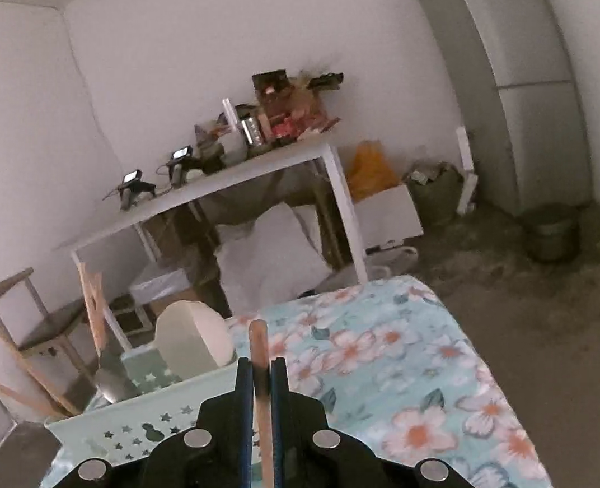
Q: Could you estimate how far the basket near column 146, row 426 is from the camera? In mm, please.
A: 220 millimeters.
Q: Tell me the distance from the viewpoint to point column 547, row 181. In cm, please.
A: Roughly 148.9 centimeters.
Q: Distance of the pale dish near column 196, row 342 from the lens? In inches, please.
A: I'd estimate 9.8 inches.
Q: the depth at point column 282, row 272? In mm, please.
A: Roughly 1585 millimeters from the viewpoint.
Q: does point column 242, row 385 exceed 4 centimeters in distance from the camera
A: yes
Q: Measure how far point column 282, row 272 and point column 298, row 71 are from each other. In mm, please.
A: ~1285 millimeters
